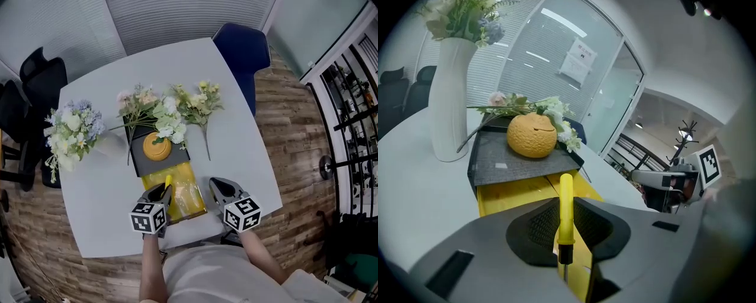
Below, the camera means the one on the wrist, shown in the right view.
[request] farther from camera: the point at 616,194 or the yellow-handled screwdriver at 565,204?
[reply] point at 616,194
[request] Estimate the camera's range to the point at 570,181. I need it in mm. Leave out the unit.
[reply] 119
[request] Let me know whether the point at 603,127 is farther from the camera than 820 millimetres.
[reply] yes
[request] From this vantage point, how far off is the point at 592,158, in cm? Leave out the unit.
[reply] 47
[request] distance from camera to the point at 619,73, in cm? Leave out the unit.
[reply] 127
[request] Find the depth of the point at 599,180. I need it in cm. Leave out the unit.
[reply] 32
